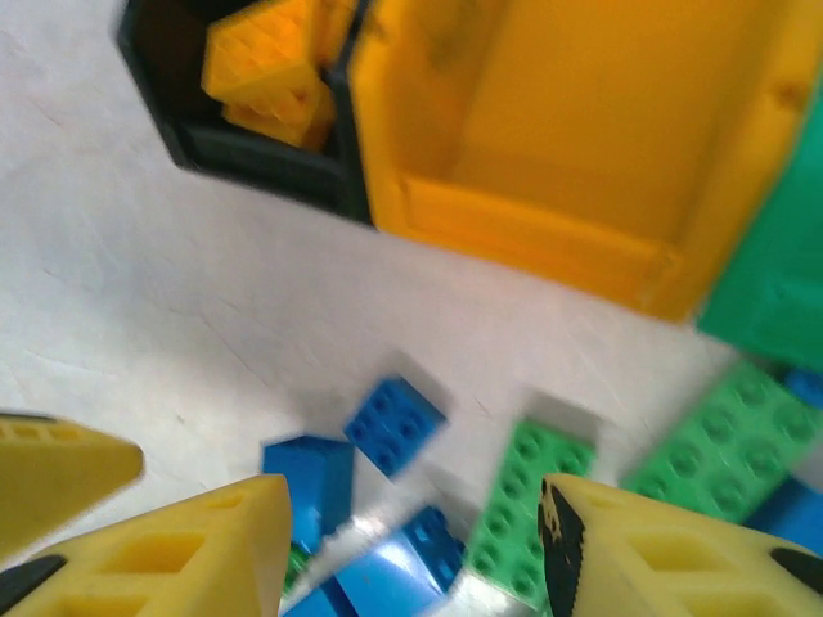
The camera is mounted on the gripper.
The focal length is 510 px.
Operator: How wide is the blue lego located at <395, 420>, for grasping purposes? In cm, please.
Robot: 3.2 centimeters
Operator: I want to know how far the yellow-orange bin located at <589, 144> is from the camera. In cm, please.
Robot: 20.6 centimeters
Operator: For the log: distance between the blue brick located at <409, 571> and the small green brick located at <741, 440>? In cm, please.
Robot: 12.7 centimeters
